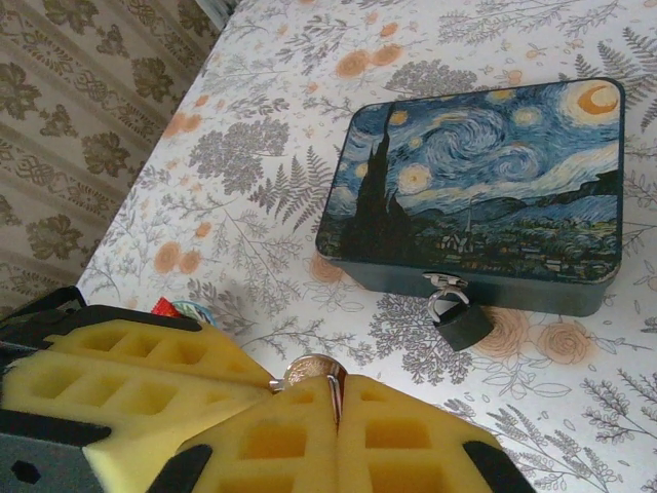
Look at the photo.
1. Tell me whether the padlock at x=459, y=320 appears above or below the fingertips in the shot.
above
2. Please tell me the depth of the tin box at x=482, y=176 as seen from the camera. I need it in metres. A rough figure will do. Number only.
0.24
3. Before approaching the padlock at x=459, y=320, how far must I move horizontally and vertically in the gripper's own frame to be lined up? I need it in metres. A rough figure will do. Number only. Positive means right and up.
(0.08, -0.08)
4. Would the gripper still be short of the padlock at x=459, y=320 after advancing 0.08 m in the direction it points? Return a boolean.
true
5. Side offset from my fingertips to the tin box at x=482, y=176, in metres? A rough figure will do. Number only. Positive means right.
0.09
